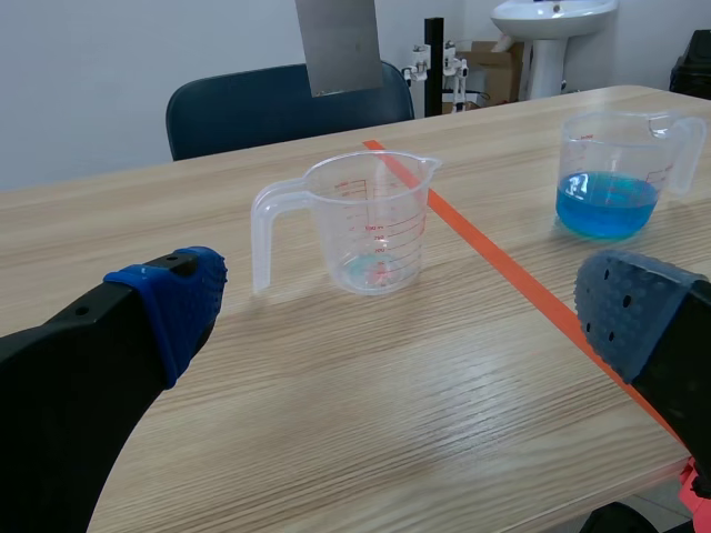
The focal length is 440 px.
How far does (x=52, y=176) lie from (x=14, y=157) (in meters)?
0.074

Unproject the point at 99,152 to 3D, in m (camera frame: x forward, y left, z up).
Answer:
(0.998, 0.599, 0.281)

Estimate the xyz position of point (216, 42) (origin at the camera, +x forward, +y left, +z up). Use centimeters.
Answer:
(98.1, 32.5, 52.6)

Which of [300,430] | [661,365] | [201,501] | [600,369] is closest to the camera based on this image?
[661,365]

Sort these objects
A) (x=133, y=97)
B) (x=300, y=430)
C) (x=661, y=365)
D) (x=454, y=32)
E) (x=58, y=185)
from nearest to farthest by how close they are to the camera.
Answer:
(x=661, y=365) < (x=300, y=430) < (x=58, y=185) < (x=133, y=97) < (x=454, y=32)

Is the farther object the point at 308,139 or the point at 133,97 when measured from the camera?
the point at 133,97

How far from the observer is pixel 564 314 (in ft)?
1.014

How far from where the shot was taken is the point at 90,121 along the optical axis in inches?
37.92

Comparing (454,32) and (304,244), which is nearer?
(304,244)

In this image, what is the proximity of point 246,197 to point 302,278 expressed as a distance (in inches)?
7.79

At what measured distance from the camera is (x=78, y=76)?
3.002 feet

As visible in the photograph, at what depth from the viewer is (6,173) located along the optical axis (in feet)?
3.114

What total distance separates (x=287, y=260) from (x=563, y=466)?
0.269 meters

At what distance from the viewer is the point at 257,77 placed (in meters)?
0.711

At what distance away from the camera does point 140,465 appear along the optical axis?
0.232 m

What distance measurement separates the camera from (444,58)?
122.4 cm

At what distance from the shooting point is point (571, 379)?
26.1 cm

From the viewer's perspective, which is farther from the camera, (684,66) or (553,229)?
(684,66)

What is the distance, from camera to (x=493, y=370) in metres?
0.272

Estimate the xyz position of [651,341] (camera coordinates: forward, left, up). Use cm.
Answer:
(8.7, -5.8, -1.3)

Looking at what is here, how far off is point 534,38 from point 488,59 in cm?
15.6

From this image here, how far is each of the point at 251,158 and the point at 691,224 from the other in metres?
0.536

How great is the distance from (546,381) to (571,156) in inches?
8.31
